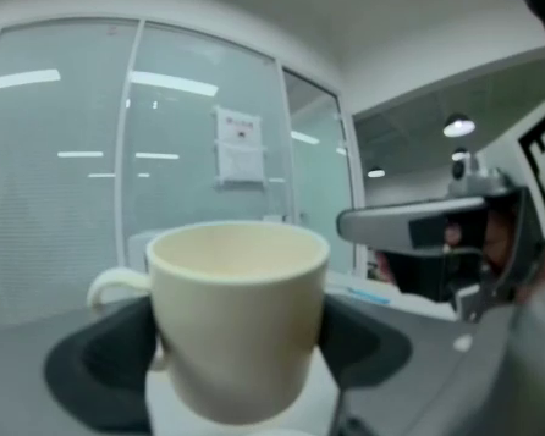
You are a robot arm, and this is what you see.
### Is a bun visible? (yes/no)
No

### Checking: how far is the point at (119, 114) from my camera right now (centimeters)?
61.6 cm

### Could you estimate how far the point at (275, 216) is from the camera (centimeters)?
96.2 cm

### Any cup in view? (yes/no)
Yes

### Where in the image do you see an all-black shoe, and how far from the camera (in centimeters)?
Can't see any all-black shoe

